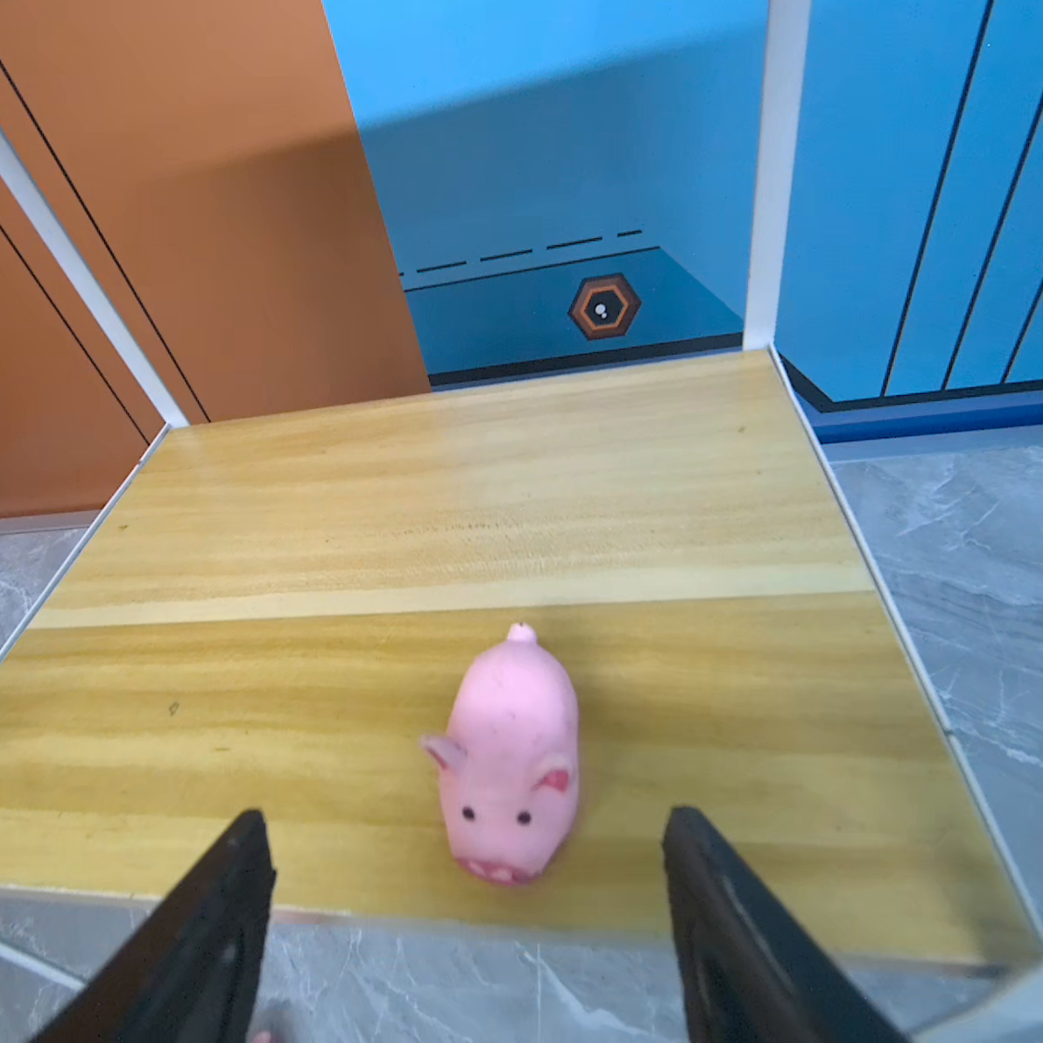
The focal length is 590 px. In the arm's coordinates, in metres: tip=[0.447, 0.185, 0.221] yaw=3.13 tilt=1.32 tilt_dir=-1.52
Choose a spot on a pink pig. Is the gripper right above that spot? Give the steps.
Pink pig: at (507, 752)
Where the gripper would land: (519, 926)
Gap right in the picture ≈ 0.003 m
Gap up in the picture ≈ 0.022 m
Picture right, in the arm's axes = (cos(yaw), sin(yaw)) = (cos(3.13), sin(3.13)) = (-1.000, 0.012)
Picture up, in the arm's axes = (-sin(yaw), cos(yaw)) = (-0.012, -1.000)
Move = gap right * picture right + gap up * picture up = 0.003 * (-1.000, 0.012) + 0.022 * (-0.012, -1.000) = (-0.003, -0.022) m
Target = tip + move = (0.447, 0.185) + (-0.003, -0.022) = (0.444, 0.163) m
Distance to move = sqrt((-0.003)^2 + (-0.022)^2) = 0.022 m
Lined up (within 0.02 m)? 0.022 >= 0.02, so no
